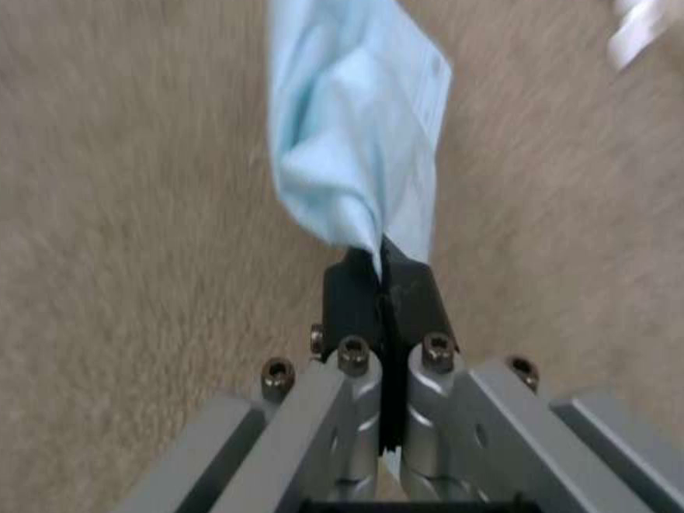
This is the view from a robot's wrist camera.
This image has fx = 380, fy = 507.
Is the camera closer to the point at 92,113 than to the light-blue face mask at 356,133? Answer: nope
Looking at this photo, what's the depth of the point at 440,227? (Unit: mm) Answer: 162 millimetres
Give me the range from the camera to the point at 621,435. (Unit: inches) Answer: 2.6 inches
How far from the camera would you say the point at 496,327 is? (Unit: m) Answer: 0.154 metres
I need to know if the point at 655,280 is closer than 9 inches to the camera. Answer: yep
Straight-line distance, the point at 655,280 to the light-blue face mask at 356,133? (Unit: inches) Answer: 5.5 inches
